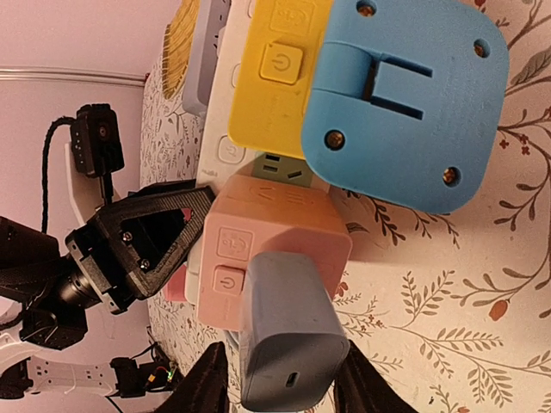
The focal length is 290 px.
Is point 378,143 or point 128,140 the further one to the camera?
point 128,140

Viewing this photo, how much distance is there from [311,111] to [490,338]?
0.424 feet

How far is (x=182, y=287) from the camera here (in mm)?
346

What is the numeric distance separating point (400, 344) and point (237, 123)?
144 millimetres

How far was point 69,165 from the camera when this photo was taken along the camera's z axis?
177 mm

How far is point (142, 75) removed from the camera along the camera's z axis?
0.75m

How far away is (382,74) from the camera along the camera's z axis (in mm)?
69

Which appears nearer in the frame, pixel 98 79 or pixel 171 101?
pixel 171 101

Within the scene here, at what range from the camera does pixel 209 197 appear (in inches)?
6.47

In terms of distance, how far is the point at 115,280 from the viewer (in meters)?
0.17

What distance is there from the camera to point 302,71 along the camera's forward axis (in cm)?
8.5

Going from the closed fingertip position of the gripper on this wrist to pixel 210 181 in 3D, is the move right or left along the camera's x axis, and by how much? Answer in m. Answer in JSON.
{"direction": "left", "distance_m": 0.040}

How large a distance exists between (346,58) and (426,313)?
0.13m

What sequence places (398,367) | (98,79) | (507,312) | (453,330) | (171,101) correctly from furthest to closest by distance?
1. (98,79)
2. (171,101)
3. (398,367)
4. (453,330)
5. (507,312)

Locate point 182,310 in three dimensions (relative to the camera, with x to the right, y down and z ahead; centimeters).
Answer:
(-15.8, 17.5, 45.0)

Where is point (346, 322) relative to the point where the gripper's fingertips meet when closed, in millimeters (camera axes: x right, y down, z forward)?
(44, 24, 84)

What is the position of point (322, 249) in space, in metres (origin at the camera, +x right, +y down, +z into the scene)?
(0.017, 0.017, 0.109)

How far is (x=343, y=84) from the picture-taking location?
0.07 metres

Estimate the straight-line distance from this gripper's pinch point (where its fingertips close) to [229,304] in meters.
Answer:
0.03

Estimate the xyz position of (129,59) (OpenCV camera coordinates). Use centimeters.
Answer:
(-40.2, -39.5, 66.3)

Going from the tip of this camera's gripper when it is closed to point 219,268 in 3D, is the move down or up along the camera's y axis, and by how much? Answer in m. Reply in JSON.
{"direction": "up", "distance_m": 0.027}

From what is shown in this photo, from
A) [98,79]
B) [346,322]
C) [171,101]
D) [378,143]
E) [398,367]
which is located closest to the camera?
[378,143]

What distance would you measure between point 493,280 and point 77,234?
238mm

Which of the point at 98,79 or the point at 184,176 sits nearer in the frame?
the point at 184,176

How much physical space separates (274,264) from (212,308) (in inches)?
1.56

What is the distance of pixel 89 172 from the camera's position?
7.03 inches

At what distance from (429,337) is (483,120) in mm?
115
